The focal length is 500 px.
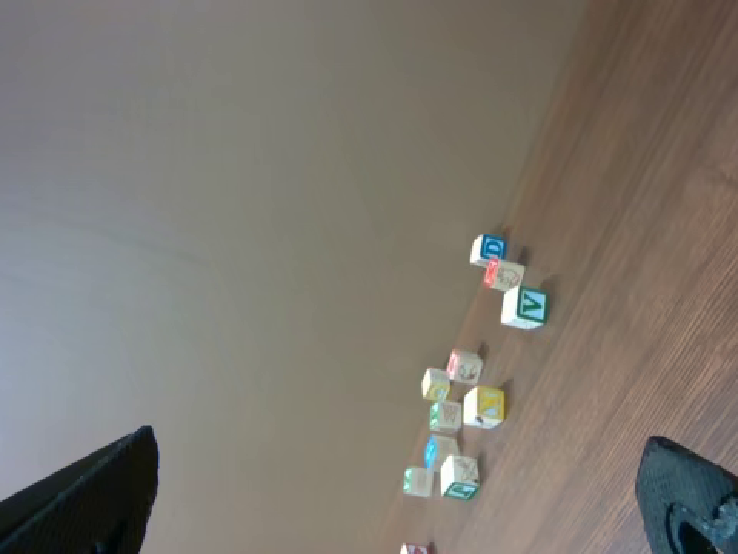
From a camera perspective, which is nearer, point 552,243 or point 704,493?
point 704,493

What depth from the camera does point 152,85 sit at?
53.1 cm

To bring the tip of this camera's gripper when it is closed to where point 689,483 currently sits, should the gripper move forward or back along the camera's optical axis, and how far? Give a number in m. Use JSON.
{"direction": "back", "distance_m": 0.019}

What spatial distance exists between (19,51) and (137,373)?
15.34 inches

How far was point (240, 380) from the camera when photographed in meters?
0.685

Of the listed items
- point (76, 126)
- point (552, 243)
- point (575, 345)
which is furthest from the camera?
point (76, 126)

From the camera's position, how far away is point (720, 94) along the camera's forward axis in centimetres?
27.6

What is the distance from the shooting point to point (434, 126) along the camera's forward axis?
547 millimetres

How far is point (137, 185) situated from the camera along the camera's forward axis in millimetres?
573

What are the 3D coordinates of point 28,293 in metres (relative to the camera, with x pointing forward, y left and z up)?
(0.623, 0.410, -0.019)

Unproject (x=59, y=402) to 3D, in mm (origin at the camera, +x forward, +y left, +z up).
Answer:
(690, 414, -168)

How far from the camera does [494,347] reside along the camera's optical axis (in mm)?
525

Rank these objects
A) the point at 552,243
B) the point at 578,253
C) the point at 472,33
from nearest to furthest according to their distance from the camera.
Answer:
the point at 578,253
the point at 552,243
the point at 472,33

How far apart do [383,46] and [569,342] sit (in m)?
0.348

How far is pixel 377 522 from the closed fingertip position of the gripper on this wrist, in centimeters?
79.3

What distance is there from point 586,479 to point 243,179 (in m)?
0.451

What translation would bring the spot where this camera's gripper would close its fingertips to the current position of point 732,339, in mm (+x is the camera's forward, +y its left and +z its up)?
(135, -170, 4)

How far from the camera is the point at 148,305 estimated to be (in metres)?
0.633

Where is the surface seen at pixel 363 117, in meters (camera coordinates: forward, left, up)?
(0.544, 0.005, 0.173)

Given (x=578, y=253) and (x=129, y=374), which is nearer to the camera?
(x=578, y=253)

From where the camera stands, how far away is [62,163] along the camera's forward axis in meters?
0.562

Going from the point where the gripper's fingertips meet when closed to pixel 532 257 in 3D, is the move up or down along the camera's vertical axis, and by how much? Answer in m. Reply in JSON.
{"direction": "up", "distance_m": 0.053}

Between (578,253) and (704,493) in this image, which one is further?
(578,253)

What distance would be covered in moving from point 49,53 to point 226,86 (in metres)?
0.176

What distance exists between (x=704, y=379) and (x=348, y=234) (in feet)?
1.381

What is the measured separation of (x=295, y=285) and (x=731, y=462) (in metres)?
0.489

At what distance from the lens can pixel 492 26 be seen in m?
0.504
